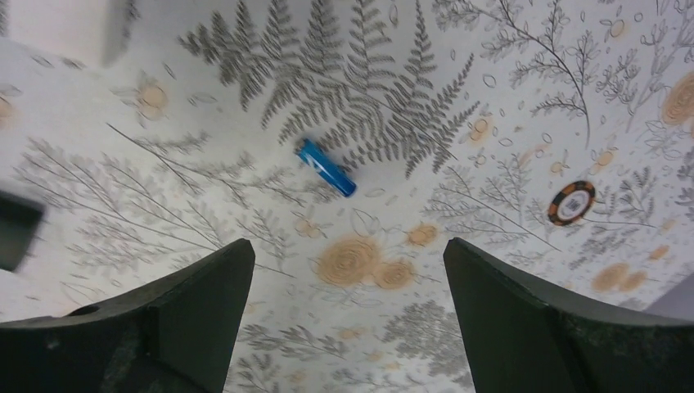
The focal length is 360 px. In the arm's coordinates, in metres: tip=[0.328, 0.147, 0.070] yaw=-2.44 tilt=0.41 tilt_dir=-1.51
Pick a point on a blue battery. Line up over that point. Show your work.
Blue battery: pixel (309, 153)
Where the gripper would land: (322, 181)
Error right in the picture ≈ -0.006 m
Error up in the picture ≈ 0.017 m
Picture right, in the arm's axes = (cos(yaw), sin(yaw)) = (cos(-2.44), sin(-2.44)) = (-0.764, -0.645)
Picture up, in the arm's axes = (-sin(yaw), cos(yaw)) = (0.645, -0.764)
Move = error right × picture right + error up × picture up = -0.006 × (-0.764, -0.645) + 0.017 × (0.645, -0.764) = (0.016, -0.009) m
New position = tip + move = (0.328, 0.147) + (0.016, -0.009) = (0.344, 0.138) m
Distance to move = √(0.016² + (-0.009)²) = 0.018 m
Already lined up (within 0.02 m)? 0.018 < 0.02, so yes
